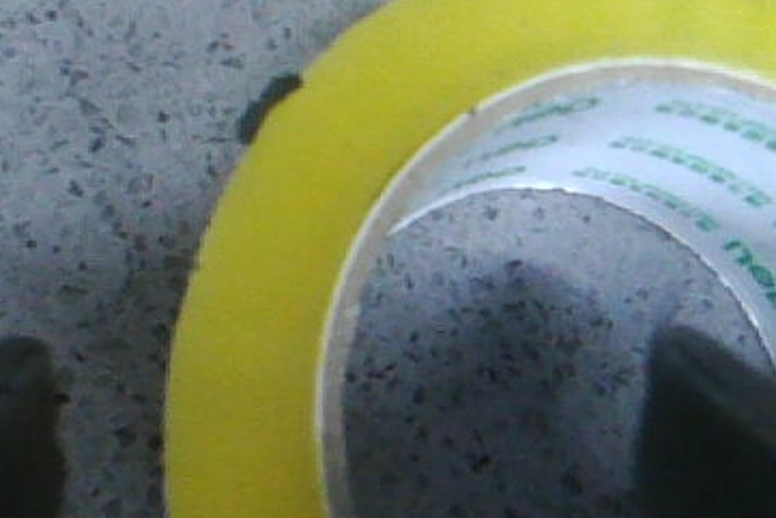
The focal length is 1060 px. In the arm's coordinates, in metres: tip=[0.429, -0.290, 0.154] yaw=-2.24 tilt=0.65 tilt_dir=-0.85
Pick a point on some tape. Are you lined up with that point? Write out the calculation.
Tape: at (271, 332)
Going straight down, the gripper lands at: (343, 458)
Error right in the picture ~ -0.009 m
Error up in the picture ~ 0.012 m
Picture right, in the arm's axes = (cos(yaw), sin(yaw)) = (cos(-2.24), sin(-2.24)) = (-0.620, -0.784)
Picture up, in the arm's axes = (-sin(yaw), cos(yaw)) = (0.784, -0.620)
Move = error right * picture right + error up * picture up = -0.009 * (-0.620, -0.784) + 0.012 * (0.784, -0.620) = (0.015, 0.000) m
Target = tip + move = (0.429, -0.290) + (0.015, 0.000) = (0.444, -0.290) m
Distance to move = sqrt(0.015**2 + 0.000**2) = 0.015 m
Lined up (within 0.02 m)? 0.015 < 0.02, so yes
